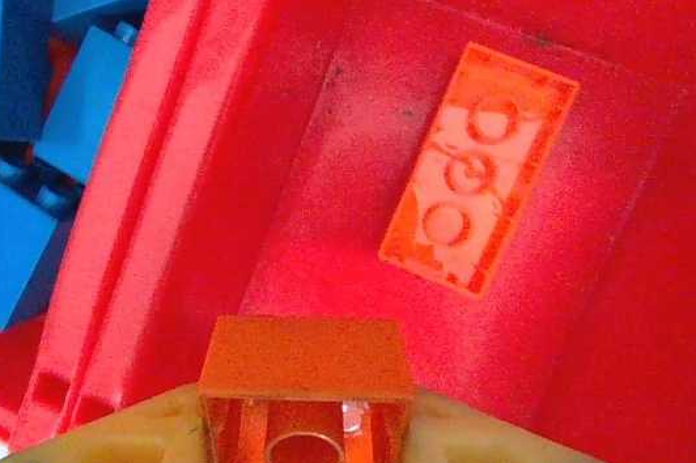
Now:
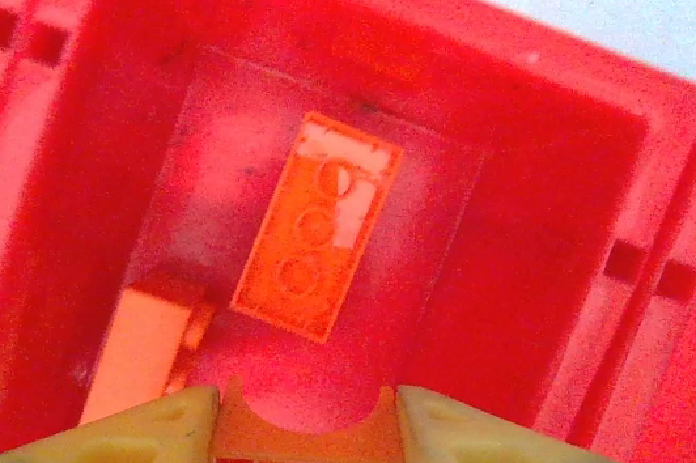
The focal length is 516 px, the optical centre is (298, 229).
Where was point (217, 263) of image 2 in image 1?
[364, 210]
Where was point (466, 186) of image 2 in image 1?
[650, 126]
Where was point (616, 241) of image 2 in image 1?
out of view
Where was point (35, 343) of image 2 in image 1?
[209, 273]
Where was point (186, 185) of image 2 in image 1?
[336, 126]
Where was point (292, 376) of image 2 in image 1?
[442, 333]
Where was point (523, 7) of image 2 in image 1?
out of view
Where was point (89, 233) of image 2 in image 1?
[258, 163]
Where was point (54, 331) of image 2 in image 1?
[221, 265]
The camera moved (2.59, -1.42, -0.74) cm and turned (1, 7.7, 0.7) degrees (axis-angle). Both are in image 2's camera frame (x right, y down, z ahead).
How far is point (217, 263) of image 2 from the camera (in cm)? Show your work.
Same point in image 1: (364, 210)
Lens distortion: small
With the camera's turn undone = (364, 210) rotated by (-1, -7.7, -0.7) degrees = (294, 219)
Disparity in x = 294 − 217 = 77 px
Pixels from centre = 294 − 298 = -4 px
Depth = (focal length × move right − pixels from centre × move ahead) / disparity = (516 × 2.59 − (-4) × (-0.74)) / 77 = (1336.44 − 2.96) / 77 = 1333.48 / 77 = 17.3 cm
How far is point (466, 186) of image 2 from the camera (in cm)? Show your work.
Same point in image 1: (650, 126)
Lens distortion: small
With the camera's turn undone = (650, 126) rotated by (-1, -7.7, -0.7) degrees = (554, 139)
Disparity in x = 554 − 466 = 88 px
Pixels from centre = 554 − 298 = 256 px
Depth = (focal length × move right − pixels from centre × move ahead) / disparity = (516 × 2.59 − 256 × (-0.74)) / 88 = (1336.44 − (-189.44)) / 88 = 1525.88 / 88 = 17.3 cm
